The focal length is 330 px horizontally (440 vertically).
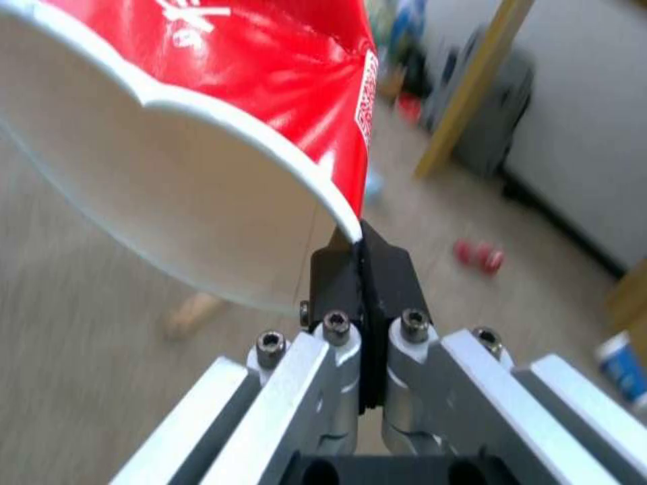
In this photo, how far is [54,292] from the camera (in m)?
0.353

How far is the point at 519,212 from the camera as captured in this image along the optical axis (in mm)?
1256

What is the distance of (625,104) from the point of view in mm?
1167

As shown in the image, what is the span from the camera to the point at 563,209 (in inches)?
52.33

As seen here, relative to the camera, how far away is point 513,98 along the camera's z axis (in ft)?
3.936

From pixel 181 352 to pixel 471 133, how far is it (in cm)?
121.2

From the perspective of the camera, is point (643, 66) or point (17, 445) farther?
point (643, 66)

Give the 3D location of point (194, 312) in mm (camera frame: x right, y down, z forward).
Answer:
(-160, 66, 403)

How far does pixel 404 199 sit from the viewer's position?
872mm

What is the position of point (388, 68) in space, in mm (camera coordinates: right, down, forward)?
(271, -540, 1350)

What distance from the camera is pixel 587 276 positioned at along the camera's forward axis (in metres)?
1.152

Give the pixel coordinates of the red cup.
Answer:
(269, 81)

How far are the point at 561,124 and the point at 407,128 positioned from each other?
614 millimetres

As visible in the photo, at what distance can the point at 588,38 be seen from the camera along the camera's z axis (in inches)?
46.48

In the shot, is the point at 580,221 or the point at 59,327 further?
the point at 580,221

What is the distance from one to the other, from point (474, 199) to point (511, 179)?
40.2 centimetres

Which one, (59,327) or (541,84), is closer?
(59,327)

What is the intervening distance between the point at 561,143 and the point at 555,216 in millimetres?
226
